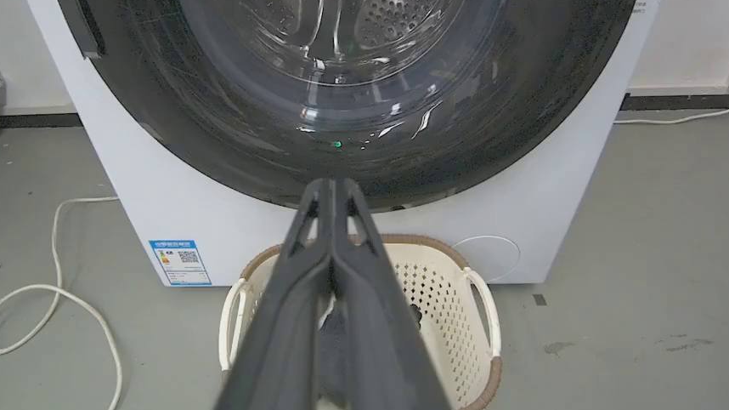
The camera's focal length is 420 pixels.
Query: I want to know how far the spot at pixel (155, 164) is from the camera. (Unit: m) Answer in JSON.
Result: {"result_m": 0.496}
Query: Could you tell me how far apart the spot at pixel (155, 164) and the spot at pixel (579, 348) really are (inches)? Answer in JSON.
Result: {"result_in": 25.1}
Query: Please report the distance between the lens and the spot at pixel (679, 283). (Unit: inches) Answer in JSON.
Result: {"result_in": 27.7}
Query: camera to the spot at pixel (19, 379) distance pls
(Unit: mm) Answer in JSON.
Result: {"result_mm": 592}
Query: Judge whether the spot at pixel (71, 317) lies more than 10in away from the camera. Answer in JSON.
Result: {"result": true}
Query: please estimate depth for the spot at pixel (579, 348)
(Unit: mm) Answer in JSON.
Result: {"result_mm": 629}
